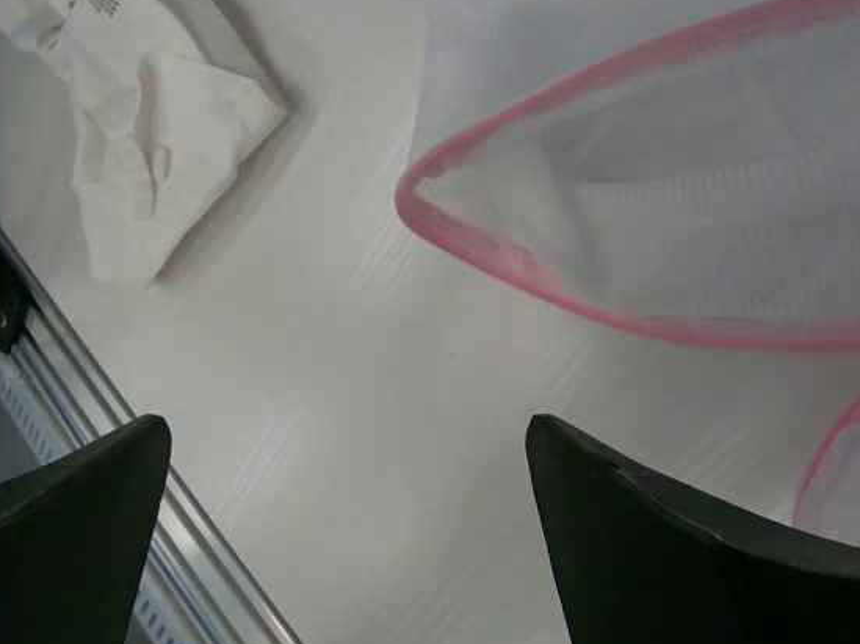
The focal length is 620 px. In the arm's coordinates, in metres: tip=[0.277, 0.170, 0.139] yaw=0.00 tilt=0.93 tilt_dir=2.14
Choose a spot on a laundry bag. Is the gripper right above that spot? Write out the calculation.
Laundry bag: pixel (638, 144)
Spot straight below the gripper: (530, 363)
Error right in the image ≈ 0.039 m
Error up in the image ≈ 0.082 m
Image right, in the arm's axes = (cos(yaw), sin(yaw)) = (cos(0.00), sin(0.00)) = (1.000, 0.000)
Image up, in the arm's axes = (-sin(yaw), cos(yaw)) = (0.000, 1.000)
Move = error right × image right + error up × image up = 0.039 × (1.000, 0.000) + 0.082 × (0.000, 1.000) = (0.039, 0.082) m
New position = tip + move = (0.277, 0.170) + (0.039, 0.082) = (0.316, 0.252) m
Distance to move = √(0.039² + 0.082²) = 0.091 m
Lined up (within 0.02 m)? 0.091 ≥ 0.02, so no
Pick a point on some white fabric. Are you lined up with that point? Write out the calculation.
White fabric: pixel (171, 113)
Spot straight below the gripper: (530, 363)
Error right in the image ≈ -0.192 m
Error up in the image ≈ 0.118 m
Image right, in the arm's axes = (cos(yaw), sin(yaw)) = (cos(0.00), sin(0.00)) = (1.000, 0.000)
Image up, in the arm's axes = (-sin(yaw), cos(yaw)) = (0.000, 1.000)
Move = error right × image right + error up × image up = -0.192 × (1.000, 0.000) + 0.118 × (0.000, 1.000) = (-0.192, 0.118) m
New position = tip + move = (0.277, 0.170) + (-0.192, 0.118) = (0.085, 0.288) m
Distance to move = √((-0.192)² + 0.118²) = 0.225 m
Lined up (within 0.02 m)? 0.225 ≥ 0.02, so no
